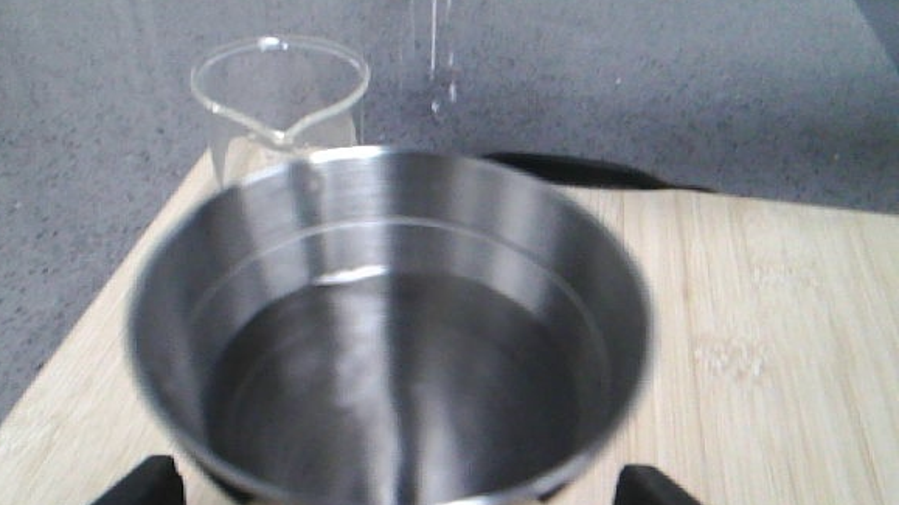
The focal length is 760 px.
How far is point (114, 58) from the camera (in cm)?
38.8
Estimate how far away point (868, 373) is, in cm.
21.6
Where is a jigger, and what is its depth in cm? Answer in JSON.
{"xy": [387, 341], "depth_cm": 11.5}
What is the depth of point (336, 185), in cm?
10.8
